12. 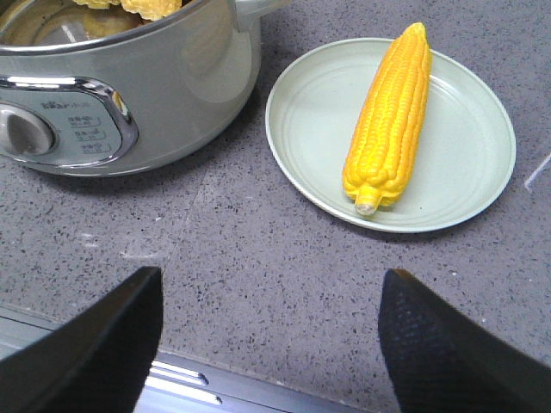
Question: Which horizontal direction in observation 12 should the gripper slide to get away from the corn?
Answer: Left.

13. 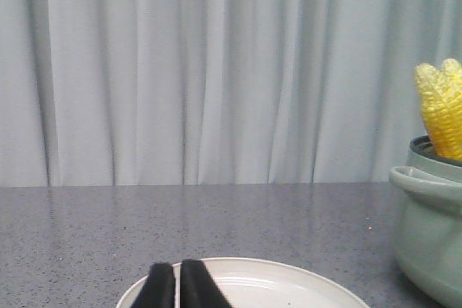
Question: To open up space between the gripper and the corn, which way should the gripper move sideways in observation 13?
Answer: Left.

